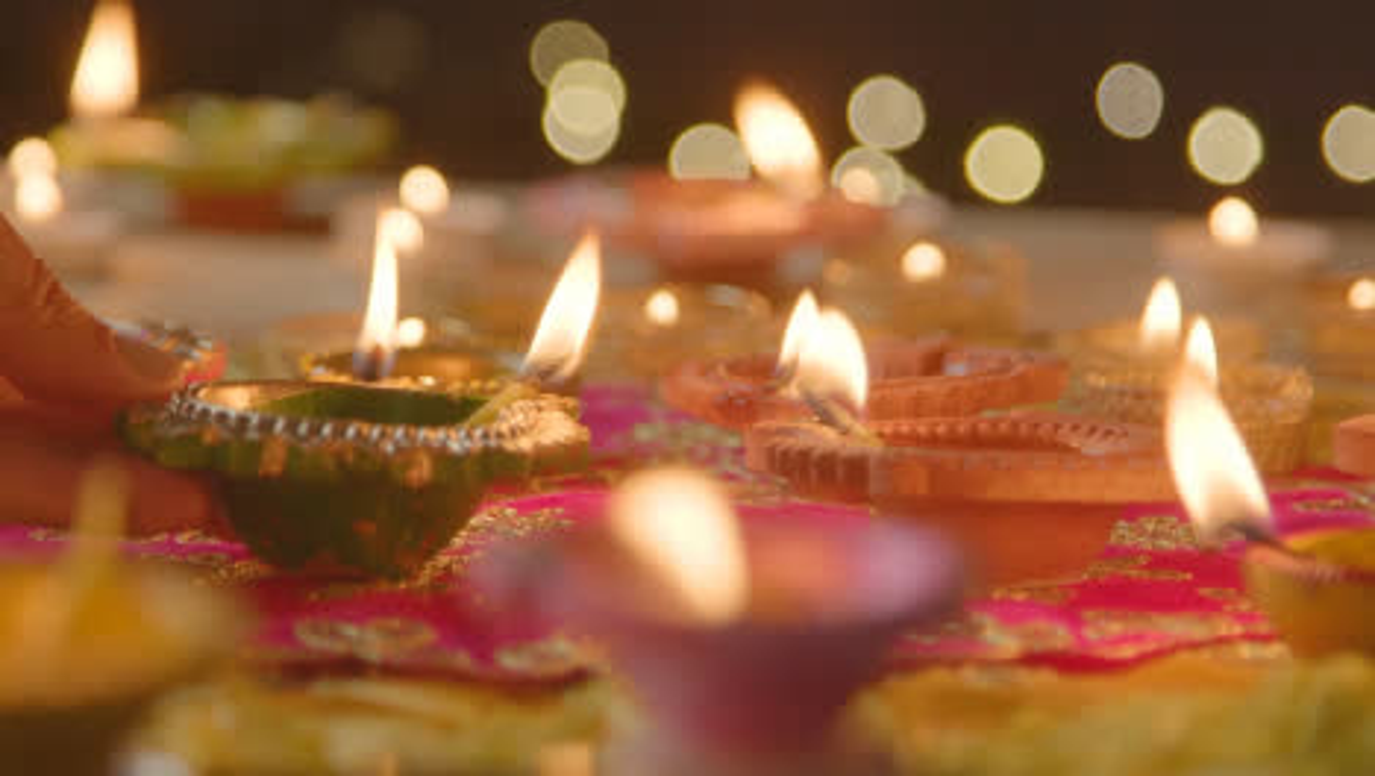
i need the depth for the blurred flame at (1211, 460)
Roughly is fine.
43 cm
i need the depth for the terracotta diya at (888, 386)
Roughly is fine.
53 cm
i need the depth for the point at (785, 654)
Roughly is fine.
37 cm
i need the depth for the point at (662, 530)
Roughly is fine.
38 cm
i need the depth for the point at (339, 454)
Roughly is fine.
47 cm
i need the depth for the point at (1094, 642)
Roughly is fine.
46 cm
